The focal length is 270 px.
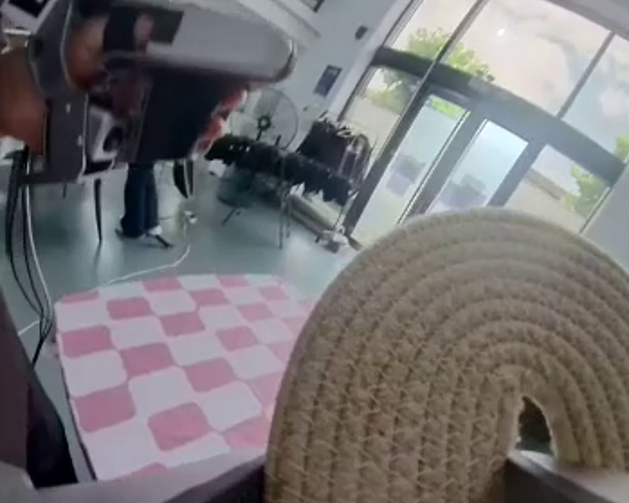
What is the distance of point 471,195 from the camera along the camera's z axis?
2.948 metres

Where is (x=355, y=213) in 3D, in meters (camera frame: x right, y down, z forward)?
(0.580, -0.555, 3.978)

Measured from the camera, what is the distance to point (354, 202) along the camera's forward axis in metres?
3.984

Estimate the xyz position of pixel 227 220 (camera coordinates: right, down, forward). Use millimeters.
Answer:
(-1002, -368, 3306)

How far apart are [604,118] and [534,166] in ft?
3.489

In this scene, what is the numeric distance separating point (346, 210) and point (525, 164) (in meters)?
2.397

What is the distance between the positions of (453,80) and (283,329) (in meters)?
3.761

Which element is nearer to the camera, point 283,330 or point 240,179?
point 283,330

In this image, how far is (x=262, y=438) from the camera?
35.9cm

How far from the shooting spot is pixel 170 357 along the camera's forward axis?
0.441 m

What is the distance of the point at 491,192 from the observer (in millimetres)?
2790

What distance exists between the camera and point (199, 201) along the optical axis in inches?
137.73

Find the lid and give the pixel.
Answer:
(530, 336)

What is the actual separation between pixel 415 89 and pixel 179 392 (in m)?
4.133

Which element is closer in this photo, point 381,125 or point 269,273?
point 269,273

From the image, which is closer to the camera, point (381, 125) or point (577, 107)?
point (577, 107)

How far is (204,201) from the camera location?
3.559m

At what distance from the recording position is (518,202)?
2586 millimetres
